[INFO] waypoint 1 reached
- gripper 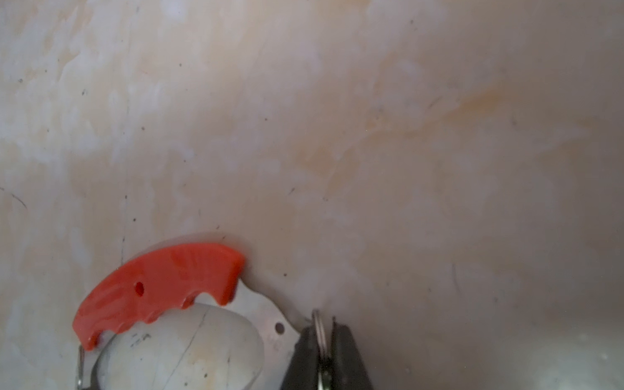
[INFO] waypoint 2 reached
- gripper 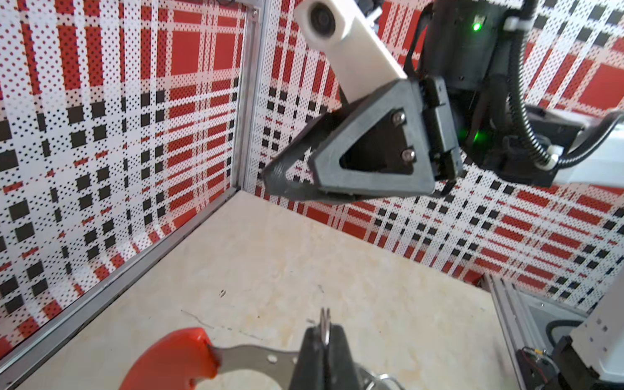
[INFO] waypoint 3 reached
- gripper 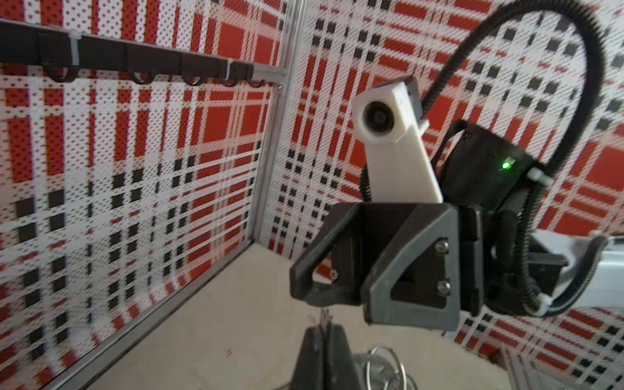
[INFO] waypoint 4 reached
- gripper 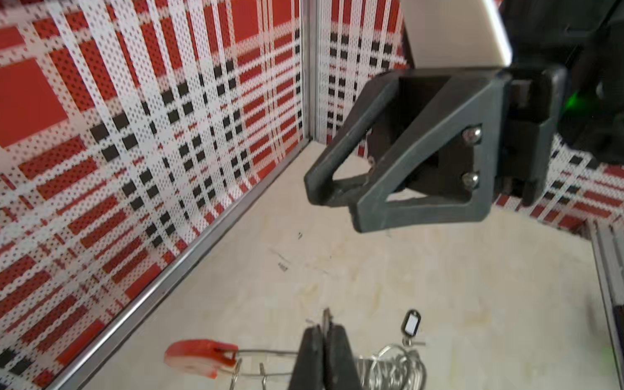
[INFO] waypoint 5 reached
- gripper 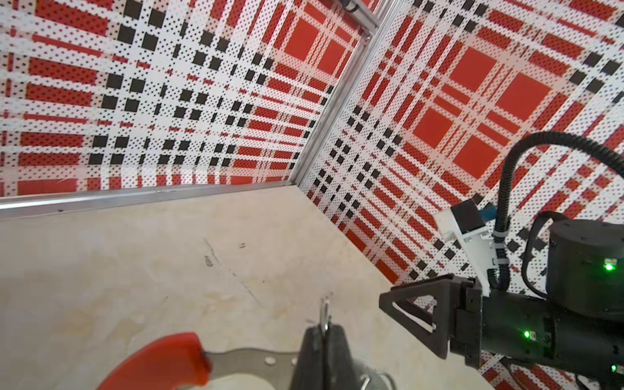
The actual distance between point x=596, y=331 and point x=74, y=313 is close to 508 millimetres.
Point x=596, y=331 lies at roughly 225 millimetres from the camera.
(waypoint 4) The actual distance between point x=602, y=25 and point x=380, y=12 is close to 539 millimetres.
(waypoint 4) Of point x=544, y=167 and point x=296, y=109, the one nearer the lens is point x=544, y=167.
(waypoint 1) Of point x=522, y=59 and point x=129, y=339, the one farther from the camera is point x=129, y=339.
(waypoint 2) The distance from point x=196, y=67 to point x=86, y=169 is 254 millimetres.
